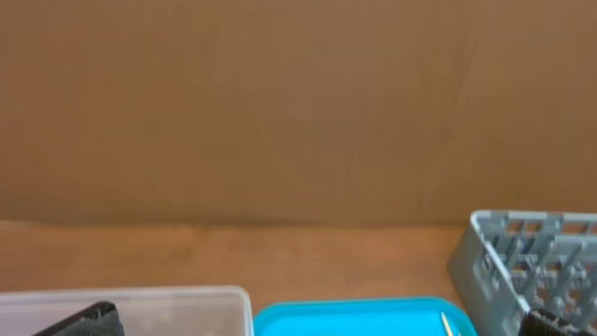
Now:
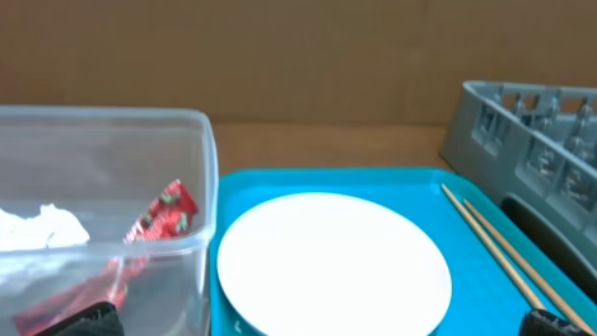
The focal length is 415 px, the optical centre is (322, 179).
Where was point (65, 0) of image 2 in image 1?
[135, 142]
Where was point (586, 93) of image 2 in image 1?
[587, 219]
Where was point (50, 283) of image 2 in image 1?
out of view
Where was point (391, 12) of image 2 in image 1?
[410, 143]
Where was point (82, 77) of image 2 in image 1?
[145, 194]
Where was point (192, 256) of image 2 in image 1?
out of view
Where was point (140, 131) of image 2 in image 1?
[196, 304]
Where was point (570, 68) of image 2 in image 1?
[581, 180]
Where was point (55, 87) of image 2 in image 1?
[124, 201]
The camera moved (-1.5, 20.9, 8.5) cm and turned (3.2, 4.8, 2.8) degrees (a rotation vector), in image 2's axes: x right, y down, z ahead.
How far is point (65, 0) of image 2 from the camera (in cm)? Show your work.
Match in image 1: (135, 142)
Lens distortion: small
Without the rotation = (135, 142) rotated by (-3.2, -4.8, -2.8) degrees = (91, 175)
Disparity in y = 175 − 0 = 175 px
Pixels from centre = 175 − 179 = -4 px
Depth = (focal length × move down − pixels from centre × move ahead) ÷ disparity = (415 × 20.9 − (-4) × 8.5) ÷ 175 = (8673.5 − (-34)) ÷ 175 = 8707.5 ÷ 175 = 49.8 cm
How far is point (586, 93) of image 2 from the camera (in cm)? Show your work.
Match in image 1: (587, 219)
Lens distortion: small
Without the rotation = (587, 219) rotated by (-3.2, -4.8, -2.8) degrees = (544, 228)
Disparity in y = 228 − 93 = 135 px
Pixels from centre = 228 − 179 = 49 px
Depth = (focal length × move down − pixels from centre × move ahead) ÷ disparity = (415 × 20.9 − 49 × 8.5) ÷ 135 = (8673.5 − 416.5) ÷ 135 = 8257 ÷ 135 = 61.2 cm
